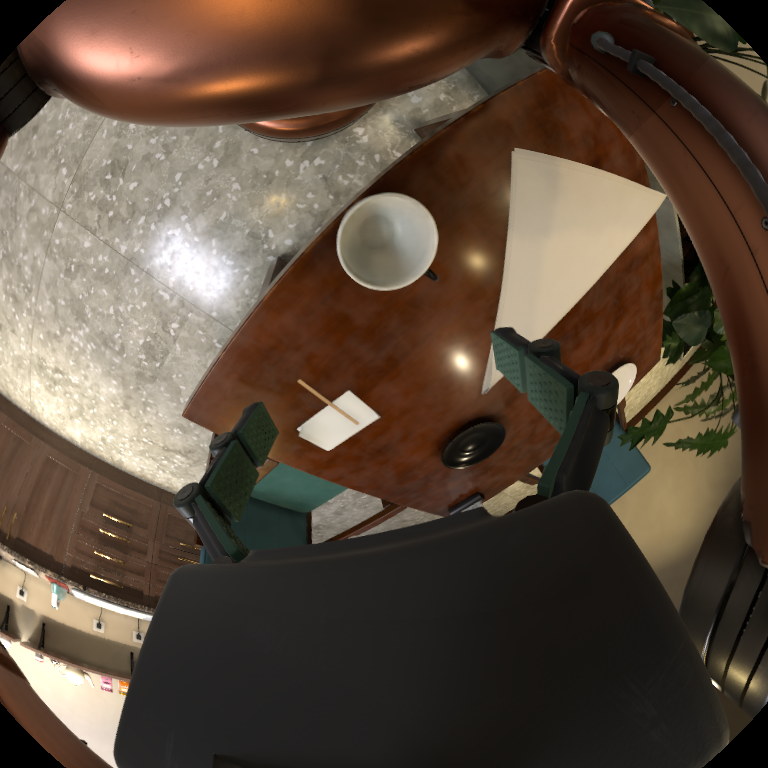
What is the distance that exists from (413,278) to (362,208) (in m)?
0.095

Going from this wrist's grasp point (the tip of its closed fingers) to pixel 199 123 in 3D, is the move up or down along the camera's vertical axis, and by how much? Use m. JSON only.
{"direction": "up", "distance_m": 0.179}

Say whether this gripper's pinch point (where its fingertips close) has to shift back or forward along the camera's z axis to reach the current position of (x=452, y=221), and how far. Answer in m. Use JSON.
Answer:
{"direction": "forward", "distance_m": 0.158}

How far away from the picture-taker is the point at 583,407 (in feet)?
0.264

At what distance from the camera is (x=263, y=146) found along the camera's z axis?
0.708m

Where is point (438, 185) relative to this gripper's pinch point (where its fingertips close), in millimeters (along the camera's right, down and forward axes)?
(68, -233, 125)

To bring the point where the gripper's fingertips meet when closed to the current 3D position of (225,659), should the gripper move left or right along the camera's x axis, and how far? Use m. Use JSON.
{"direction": "left", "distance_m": 0.021}

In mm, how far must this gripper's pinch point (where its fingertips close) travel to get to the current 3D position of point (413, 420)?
389

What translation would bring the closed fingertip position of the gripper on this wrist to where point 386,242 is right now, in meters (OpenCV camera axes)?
(0.007, -0.166, 0.155)

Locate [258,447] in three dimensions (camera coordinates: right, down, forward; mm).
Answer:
(-69, 35, 153)

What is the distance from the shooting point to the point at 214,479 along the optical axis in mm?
110

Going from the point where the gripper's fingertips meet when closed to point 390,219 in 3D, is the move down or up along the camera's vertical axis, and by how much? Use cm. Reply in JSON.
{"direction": "up", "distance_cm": 18.8}

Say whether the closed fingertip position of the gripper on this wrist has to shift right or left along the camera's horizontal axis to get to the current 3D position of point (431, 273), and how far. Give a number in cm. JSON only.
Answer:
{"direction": "right", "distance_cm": 5.5}

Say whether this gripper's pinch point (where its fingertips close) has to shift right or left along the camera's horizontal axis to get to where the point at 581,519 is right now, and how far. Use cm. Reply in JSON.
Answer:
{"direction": "right", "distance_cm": 3.3}

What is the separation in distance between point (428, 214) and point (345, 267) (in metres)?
0.097

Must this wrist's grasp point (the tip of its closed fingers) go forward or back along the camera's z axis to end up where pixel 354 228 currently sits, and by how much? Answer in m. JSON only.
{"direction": "forward", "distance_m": 0.132}

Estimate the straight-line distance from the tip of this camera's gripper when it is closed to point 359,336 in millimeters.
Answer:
249

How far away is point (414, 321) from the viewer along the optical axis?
16.27 inches

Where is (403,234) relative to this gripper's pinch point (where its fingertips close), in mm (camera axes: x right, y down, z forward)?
(26, -173, 147)
